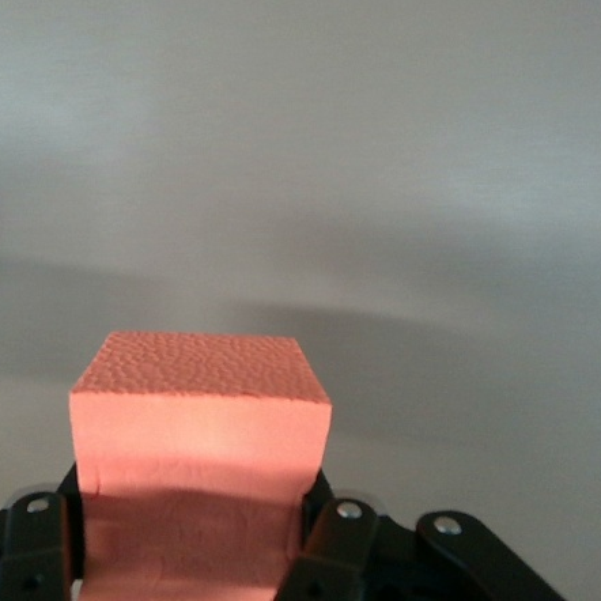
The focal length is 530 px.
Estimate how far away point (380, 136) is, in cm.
26.9
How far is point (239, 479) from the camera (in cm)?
12.2
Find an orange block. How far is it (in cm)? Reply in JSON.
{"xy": [200, 430], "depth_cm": 11.8}
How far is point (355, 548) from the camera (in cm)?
10.0
